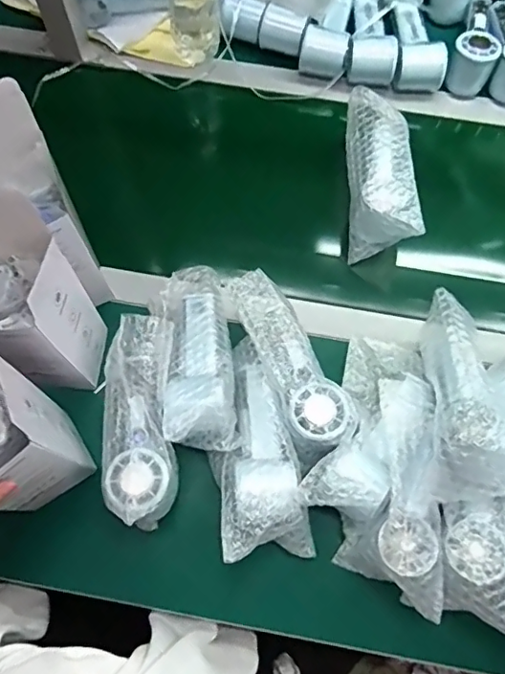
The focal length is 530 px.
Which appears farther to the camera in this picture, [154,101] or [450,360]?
[154,101]

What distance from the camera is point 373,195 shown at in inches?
23.57

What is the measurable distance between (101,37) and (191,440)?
0.584 metres

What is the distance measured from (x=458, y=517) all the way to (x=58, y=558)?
0.384 metres

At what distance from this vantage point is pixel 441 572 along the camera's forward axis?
18.03 inches

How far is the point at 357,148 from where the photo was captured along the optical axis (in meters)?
0.630

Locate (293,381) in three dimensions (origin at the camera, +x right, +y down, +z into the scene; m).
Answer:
(0.039, 0.043, 0.512)

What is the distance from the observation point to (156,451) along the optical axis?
495 mm

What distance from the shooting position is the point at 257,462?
1.616ft

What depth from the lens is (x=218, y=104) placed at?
808 millimetres

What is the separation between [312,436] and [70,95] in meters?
0.581

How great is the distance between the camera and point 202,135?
32.94 inches

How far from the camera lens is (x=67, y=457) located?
0.459 metres

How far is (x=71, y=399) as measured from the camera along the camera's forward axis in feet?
1.824

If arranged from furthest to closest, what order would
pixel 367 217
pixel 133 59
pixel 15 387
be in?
1. pixel 133 59
2. pixel 367 217
3. pixel 15 387

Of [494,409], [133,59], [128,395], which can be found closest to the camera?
[494,409]

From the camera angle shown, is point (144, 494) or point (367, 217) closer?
point (144, 494)

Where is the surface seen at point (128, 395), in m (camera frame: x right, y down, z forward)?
(-0.122, 0.058, 0.526)

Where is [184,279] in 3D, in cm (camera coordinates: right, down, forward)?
(-7.6, -6.5, 59.6)

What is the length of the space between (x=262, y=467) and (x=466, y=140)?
2.564 ft

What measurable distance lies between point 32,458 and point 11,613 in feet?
0.725

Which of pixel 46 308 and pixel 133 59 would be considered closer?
pixel 46 308

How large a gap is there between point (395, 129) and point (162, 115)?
350 mm
